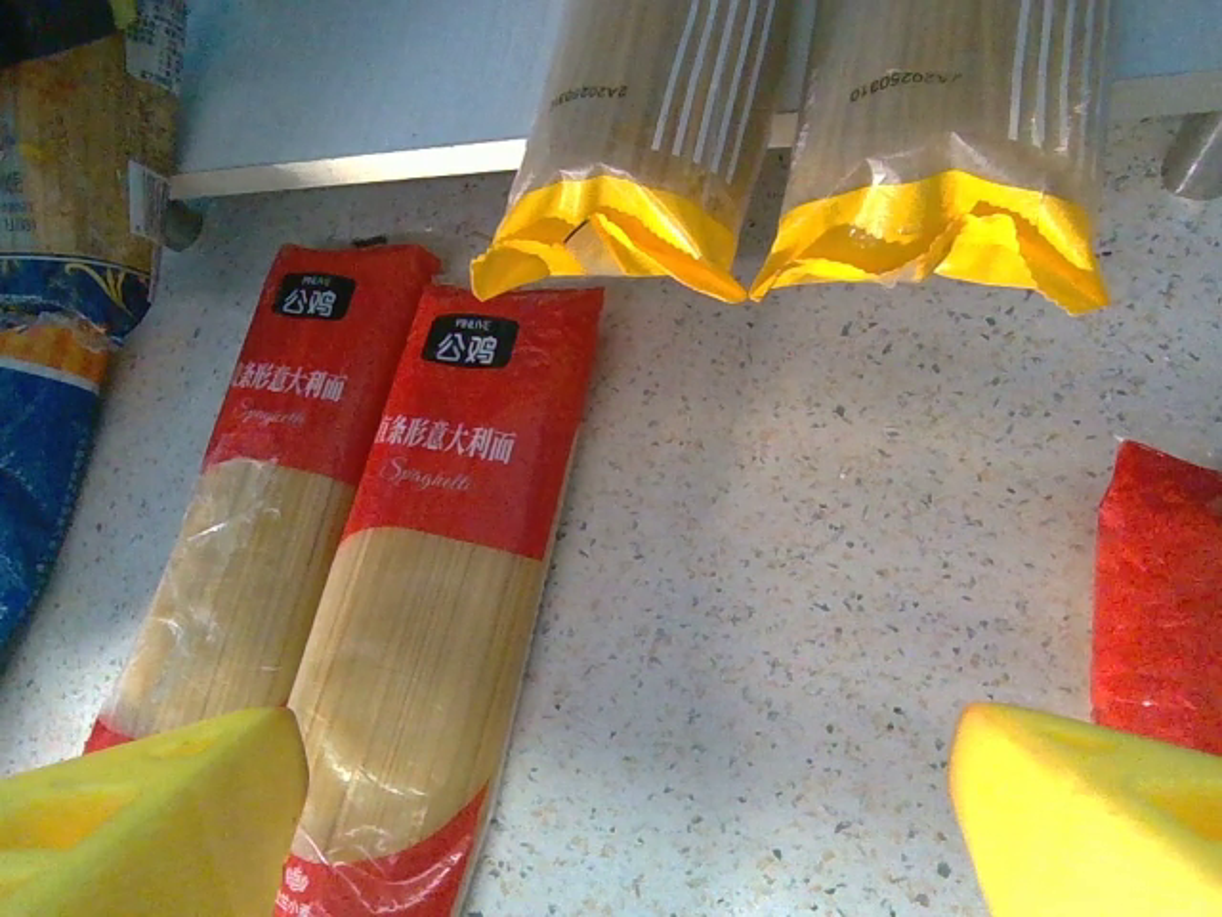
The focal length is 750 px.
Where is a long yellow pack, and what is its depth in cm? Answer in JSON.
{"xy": [951, 132], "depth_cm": 17.1}
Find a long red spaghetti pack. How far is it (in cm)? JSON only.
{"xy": [405, 692], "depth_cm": 24.9}
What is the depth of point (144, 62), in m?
0.30
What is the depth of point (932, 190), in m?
0.17
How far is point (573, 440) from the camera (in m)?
0.28
